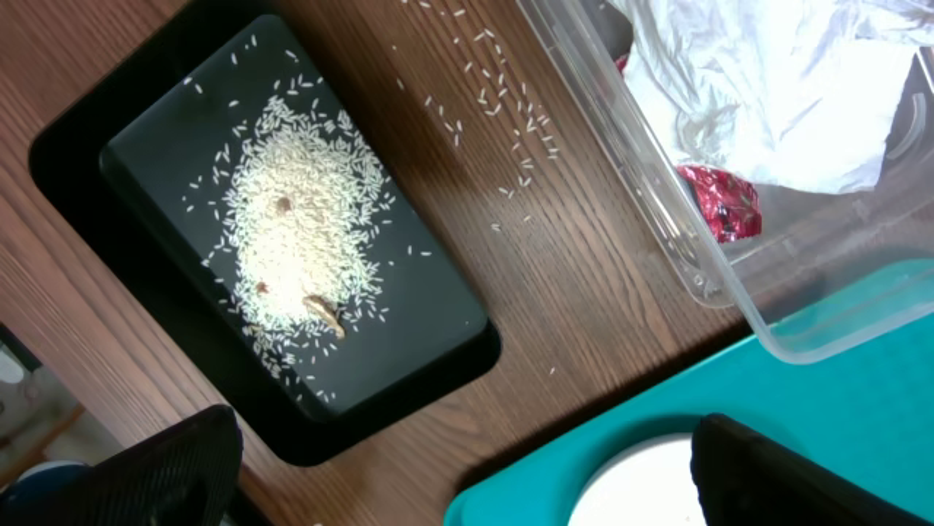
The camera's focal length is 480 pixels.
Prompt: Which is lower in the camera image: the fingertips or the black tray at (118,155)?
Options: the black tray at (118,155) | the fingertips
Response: the fingertips

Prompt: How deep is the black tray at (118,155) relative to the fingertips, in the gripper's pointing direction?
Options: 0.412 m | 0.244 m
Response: 0.244 m

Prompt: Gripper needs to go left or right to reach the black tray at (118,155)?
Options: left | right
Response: left

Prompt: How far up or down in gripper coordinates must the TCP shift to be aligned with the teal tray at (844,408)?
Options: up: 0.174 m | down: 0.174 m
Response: down: 0.174 m

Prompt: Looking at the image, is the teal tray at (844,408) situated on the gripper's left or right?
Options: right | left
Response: right

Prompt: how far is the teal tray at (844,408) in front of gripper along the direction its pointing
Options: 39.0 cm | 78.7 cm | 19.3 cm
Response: 19.3 cm

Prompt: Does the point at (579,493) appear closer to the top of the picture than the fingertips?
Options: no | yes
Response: no

